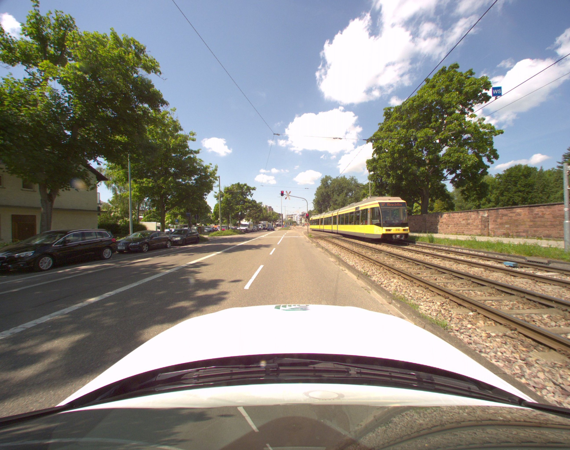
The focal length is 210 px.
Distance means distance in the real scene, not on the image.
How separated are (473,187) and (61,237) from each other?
34.2 metres

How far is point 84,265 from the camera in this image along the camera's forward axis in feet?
32.7

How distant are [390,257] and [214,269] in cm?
761

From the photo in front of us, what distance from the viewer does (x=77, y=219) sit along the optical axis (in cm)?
1934

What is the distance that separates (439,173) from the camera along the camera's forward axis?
85.8ft

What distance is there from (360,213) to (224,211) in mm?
29056

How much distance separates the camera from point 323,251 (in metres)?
12.7

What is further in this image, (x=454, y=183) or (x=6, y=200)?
(x=454, y=183)

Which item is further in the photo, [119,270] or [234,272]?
[119,270]

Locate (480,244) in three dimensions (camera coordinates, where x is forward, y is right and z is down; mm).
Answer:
(10391, 9323, 989)

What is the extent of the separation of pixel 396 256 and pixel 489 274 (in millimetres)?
3525

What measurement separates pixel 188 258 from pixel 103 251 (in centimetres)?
514

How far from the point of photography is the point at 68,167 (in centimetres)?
1077

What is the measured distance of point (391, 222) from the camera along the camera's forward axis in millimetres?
16682

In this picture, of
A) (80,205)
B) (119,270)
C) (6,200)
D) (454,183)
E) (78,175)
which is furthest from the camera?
(454,183)

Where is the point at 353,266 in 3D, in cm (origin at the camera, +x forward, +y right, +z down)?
(784, 239, 154)

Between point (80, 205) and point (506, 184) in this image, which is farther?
point (506, 184)

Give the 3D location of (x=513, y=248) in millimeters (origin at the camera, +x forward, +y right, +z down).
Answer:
(8520, 8985, 994)

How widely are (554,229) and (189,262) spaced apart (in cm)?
1903

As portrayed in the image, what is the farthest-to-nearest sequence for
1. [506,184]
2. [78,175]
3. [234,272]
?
[506,184] → [78,175] → [234,272]

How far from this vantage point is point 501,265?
749cm

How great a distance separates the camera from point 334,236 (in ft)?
79.6

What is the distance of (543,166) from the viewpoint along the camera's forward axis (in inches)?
2447
